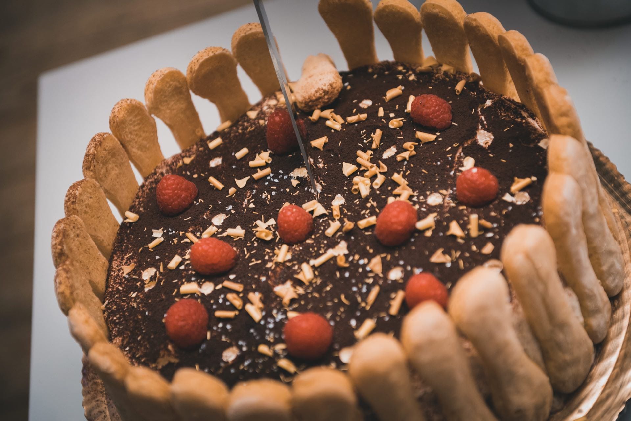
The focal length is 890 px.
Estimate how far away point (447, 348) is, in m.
0.344
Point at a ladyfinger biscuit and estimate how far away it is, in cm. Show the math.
Pixel: (574, 251)
Edge pixels: (551, 173), (600, 341)
Apparent size = √((600 - 551)² + (341 - 173)²) = 175 px
Physical size ≈ 7.4 cm
Distance = focal length × physical size / apparent size = 890 × 7.4 / 175 = 37.6 cm
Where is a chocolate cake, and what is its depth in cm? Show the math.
Pixel: (262, 201)
Edge pixels: (108, 321), (537, 122)
Apparent size = √((537 - 108)² + (321 - 122)²) = 473 px
Physical size ≈ 22.8 cm
Distance = focal length × physical size / apparent size = 890 × 22.8 / 473 = 42.9 cm
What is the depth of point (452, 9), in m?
0.461
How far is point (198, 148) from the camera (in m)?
0.496
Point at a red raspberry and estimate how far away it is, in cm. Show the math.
Pixel: (308, 336)
Edge pixels: (284, 338), (332, 334)
Apparent size = √((332 - 284)² + (338 - 334)²) = 48 px
Physical size ≈ 2.1 cm
Distance = focal length × physical size / apparent size = 890 × 2.1 / 48 = 38.9 cm
